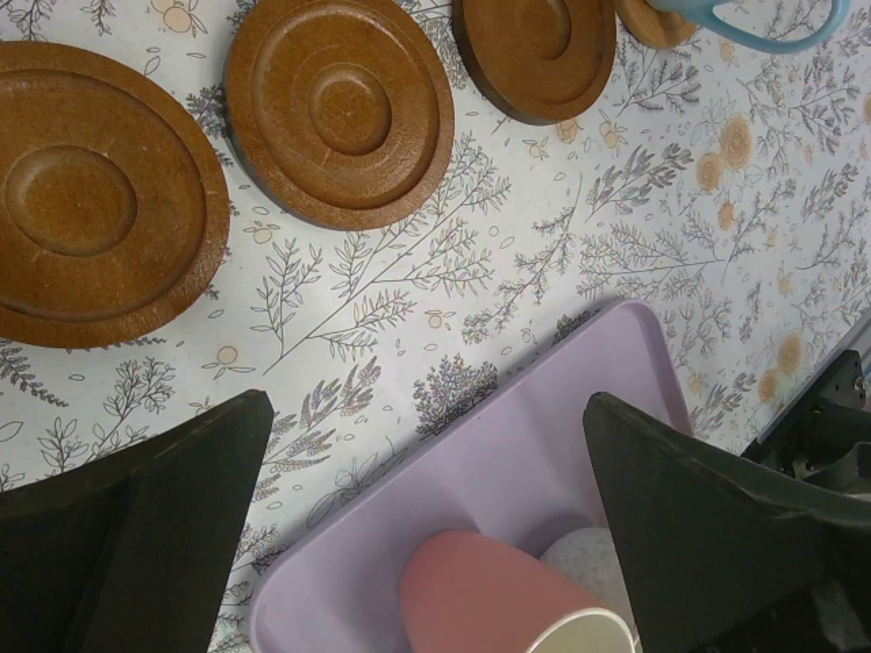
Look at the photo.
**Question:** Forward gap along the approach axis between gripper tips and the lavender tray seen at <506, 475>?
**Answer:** 5.8 cm

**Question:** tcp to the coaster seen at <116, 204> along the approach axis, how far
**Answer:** 8.8 cm

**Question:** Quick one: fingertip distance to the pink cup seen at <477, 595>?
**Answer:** 13.3 cm

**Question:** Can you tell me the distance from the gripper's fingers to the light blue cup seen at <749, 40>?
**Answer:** 30.4 cm

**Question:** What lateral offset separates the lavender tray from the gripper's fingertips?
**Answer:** Right: 4.5 cm

